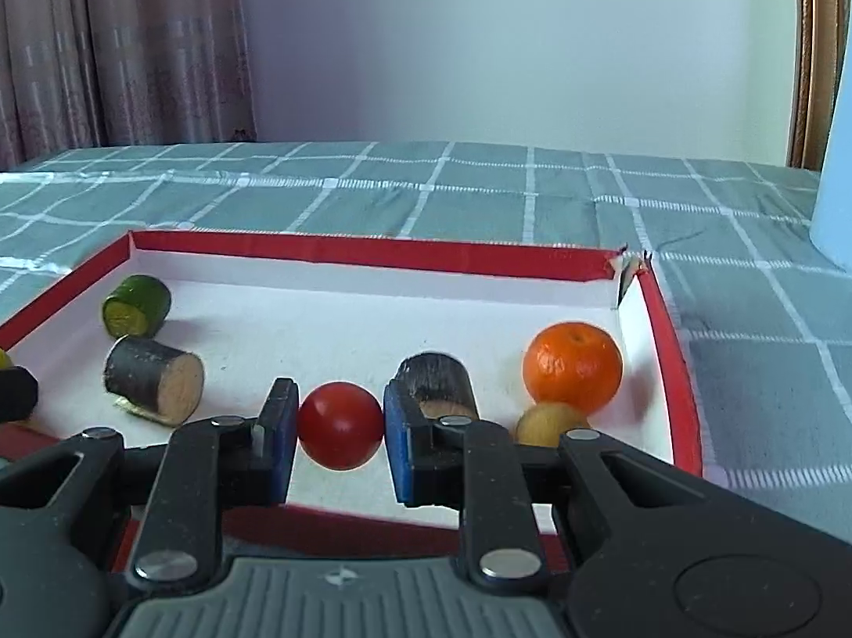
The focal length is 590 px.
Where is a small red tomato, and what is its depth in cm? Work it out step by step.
Pixel: (339, 425)
Edges: (340, 381), (340, 471)
Size in the image = 471 - 381 = 90 px
Physical size: about 2.0 cm
Distance from the camera = focal length * physical size / size in the image = 590 * 2.0 / 90 = 13.1 cm
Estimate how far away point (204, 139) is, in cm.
136.9
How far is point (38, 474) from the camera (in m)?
0.076
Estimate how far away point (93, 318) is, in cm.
34.0
